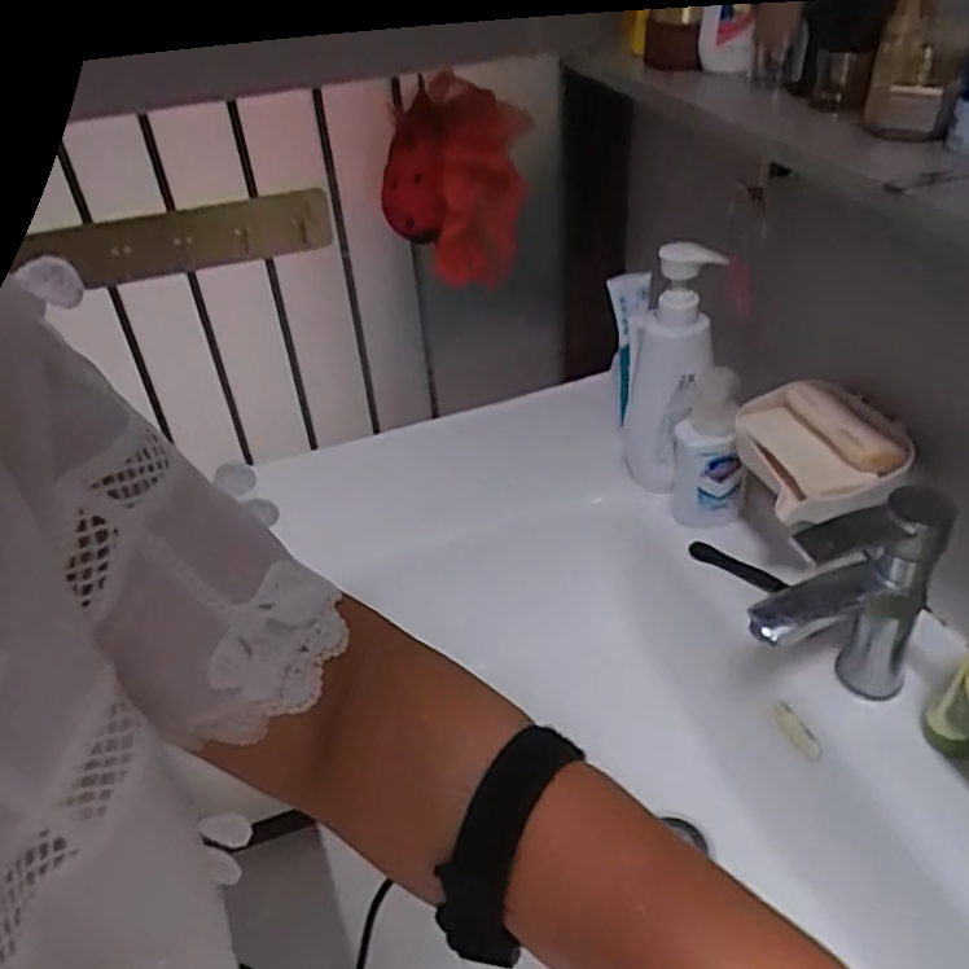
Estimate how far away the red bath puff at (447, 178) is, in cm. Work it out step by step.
Opposite edges: (452, 72), (452, 286)
Actual size ≈ 20.3 cm
Apparent size = 286 - 72 = 214 px
Focal length ≈ 820 px
Depth = focal length × actual size / apparent size = 820 × 20.3 / 214 = 77.8 cm
